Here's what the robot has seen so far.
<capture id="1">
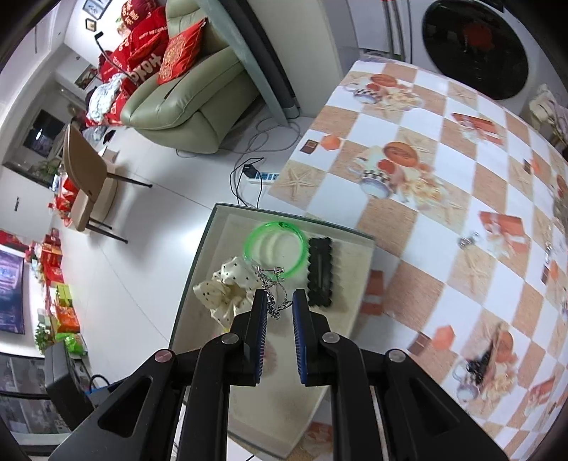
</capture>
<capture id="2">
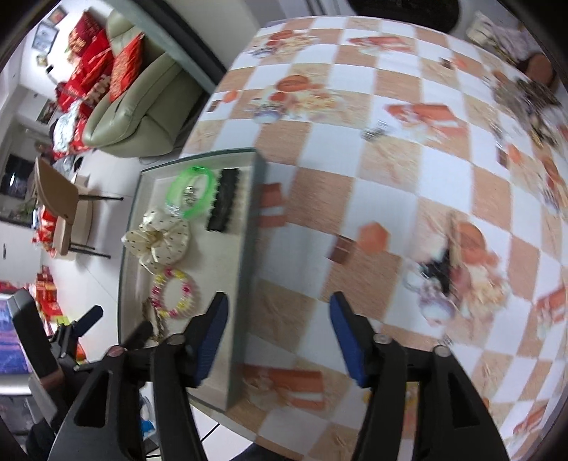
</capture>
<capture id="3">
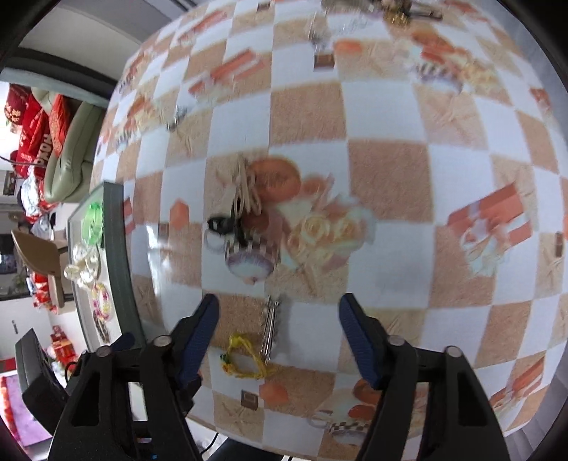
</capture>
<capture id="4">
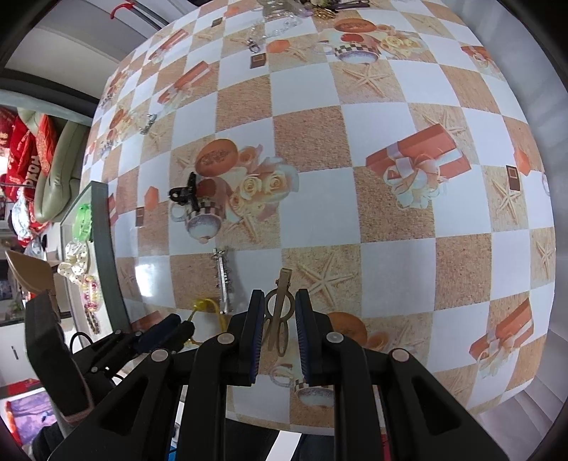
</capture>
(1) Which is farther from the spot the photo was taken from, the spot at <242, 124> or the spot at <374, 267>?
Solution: spot at <242, 124>
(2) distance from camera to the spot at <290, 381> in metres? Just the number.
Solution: 0.183
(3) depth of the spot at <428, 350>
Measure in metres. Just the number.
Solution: 0.145
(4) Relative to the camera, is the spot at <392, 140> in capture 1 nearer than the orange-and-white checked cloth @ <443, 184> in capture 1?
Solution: No
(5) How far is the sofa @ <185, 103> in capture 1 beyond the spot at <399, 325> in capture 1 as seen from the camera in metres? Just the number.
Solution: 0.425
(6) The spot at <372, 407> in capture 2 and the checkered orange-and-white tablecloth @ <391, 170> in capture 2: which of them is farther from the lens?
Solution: checkered orange-and-white tablecloth @ <391, 170> in capture 2
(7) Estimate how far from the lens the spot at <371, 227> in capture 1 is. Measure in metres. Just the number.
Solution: 0.245
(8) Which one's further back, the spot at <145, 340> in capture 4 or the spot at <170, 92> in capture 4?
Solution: spot at <170, 92> in capture 4
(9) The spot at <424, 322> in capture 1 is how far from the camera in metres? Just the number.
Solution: 0.195
